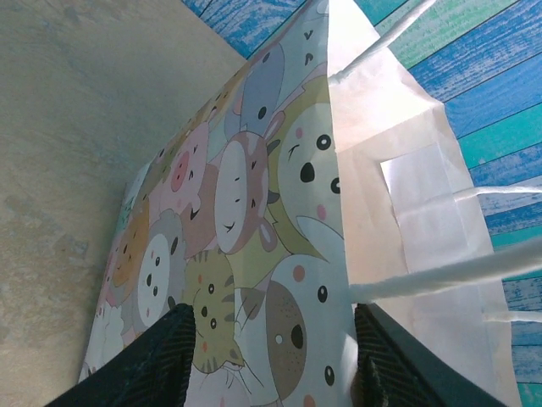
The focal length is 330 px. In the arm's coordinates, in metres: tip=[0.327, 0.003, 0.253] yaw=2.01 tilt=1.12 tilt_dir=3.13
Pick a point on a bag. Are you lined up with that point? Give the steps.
Bag: pixel (235, 228)
Going straight down, the gripper lands at: (66, 352)
Offset right in the image ≈ 0.006 m
Offset up in the image ≈ 0.039 m
Image right, in the arm's axes = (cos(yaw), sin(yaw)) = (cos(2.01), sin(2.01)) = (-0.425, 0.905)
Image up, in the arm's axes = (-sin(yaw), cos(yaw)) = (-0.905, -0.425)
Move = offset right * image right + offset up * image up = 0.006 * (-0.425, 0.905) + 0.039 * (-0.905, -0.425) = (-0.038, -0.011) m
New position = tip + move = (0.327, 0.003) + (-0.038, -0.011) = (0.289, -0.008) m
Length of the move = sqrt((-0.038)^2 + (-0.011)^2) = 0.040 m
Lined up (within 0.02 m)? 0.040 >= 0.02, so no
